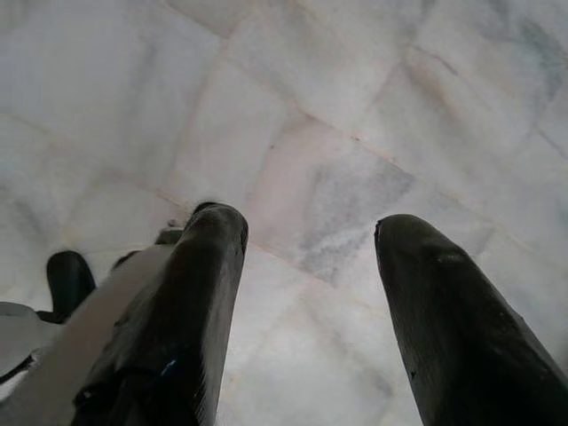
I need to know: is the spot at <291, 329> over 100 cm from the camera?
No
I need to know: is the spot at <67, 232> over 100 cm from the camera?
No
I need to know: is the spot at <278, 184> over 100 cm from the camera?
No
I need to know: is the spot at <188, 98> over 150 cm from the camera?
No
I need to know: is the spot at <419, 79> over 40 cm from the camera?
Yes
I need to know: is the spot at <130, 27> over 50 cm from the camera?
Yes
